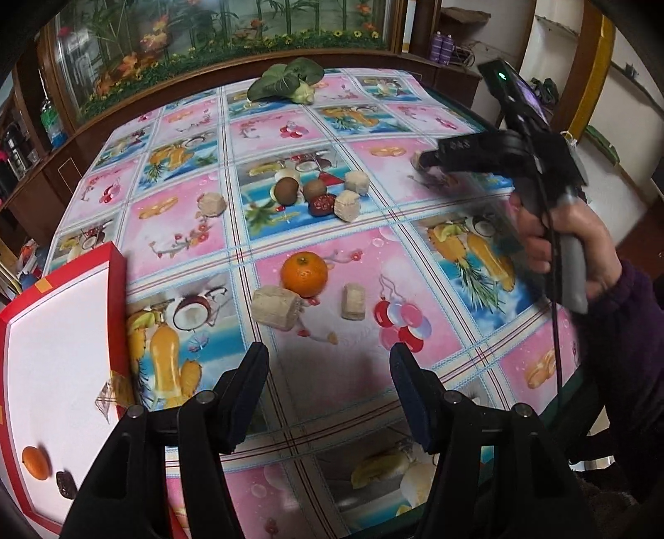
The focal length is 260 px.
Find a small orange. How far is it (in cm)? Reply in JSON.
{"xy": [305, 270], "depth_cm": 16.7}
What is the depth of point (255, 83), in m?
0.345
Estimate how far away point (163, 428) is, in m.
0.060
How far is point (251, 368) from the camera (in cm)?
9.5
